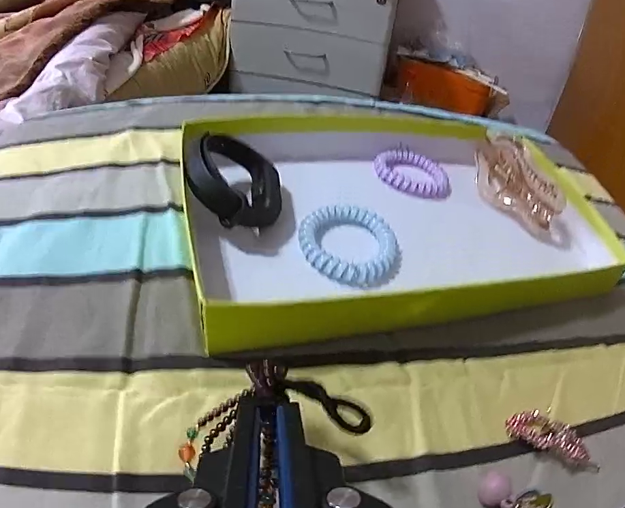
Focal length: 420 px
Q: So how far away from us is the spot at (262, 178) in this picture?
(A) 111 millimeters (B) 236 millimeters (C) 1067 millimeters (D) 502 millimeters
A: (B) 236 millimeters
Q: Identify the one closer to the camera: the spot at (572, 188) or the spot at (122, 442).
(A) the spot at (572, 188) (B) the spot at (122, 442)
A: (B) the spot at (122, 442)
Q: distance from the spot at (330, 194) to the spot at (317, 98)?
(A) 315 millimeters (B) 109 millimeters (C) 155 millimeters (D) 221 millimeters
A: (C) 155 millimeters
